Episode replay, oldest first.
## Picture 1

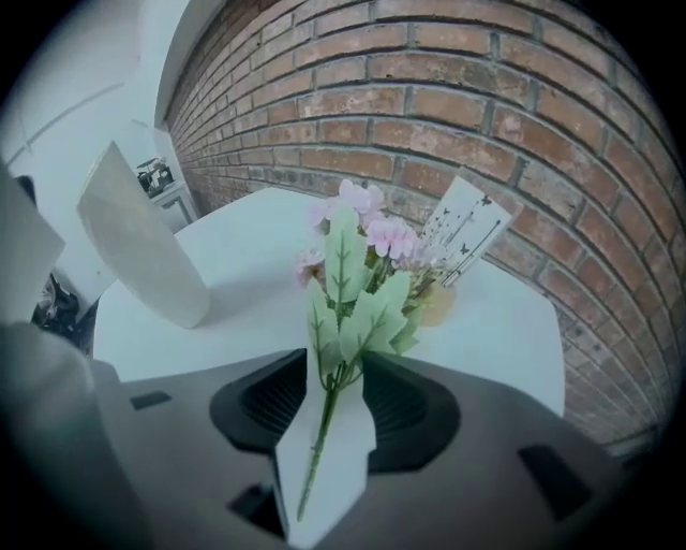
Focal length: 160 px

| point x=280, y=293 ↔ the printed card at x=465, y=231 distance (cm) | 20.0 |
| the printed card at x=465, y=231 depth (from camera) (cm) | 10.7 |
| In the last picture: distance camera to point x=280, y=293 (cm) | 19.2 |
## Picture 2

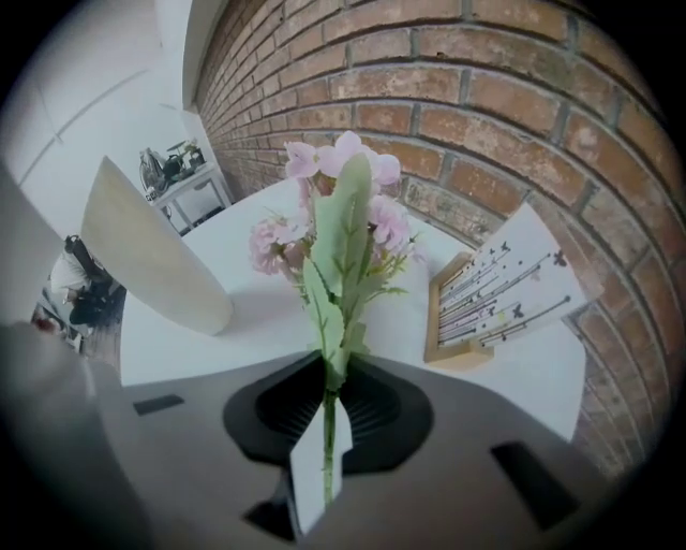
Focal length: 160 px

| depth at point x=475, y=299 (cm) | 11.1 |
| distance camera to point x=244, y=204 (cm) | 36.8 |
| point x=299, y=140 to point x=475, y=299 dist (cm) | 51.0 |
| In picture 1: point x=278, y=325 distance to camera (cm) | 16.4 |
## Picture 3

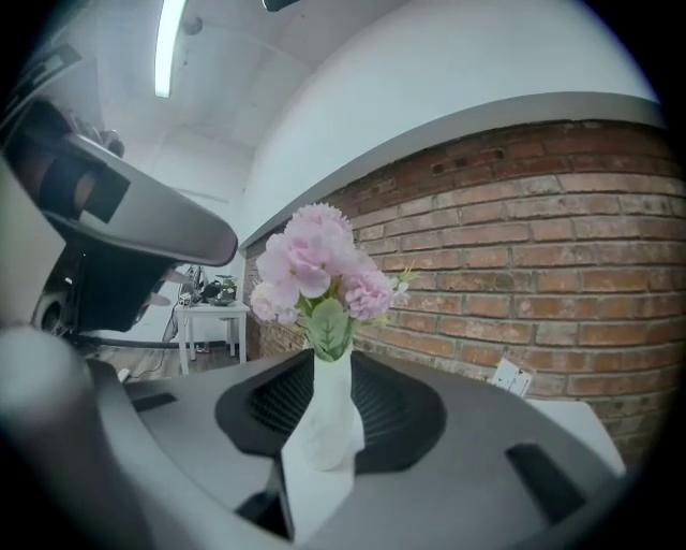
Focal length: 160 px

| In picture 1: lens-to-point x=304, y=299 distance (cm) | 18.7 |
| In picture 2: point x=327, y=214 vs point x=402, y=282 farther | point x=402, y=282 |
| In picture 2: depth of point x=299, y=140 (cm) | 36.3 |
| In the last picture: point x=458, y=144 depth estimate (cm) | 35.1 |
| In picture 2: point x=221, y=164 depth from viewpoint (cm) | 132.1 |
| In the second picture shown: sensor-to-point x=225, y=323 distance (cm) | 17.5 |
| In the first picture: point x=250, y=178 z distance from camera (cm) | 52.8 |
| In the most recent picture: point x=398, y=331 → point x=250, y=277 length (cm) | 175.9 |
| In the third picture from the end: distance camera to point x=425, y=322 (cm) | 15.4 |
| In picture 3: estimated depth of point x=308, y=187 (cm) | 68.2 |
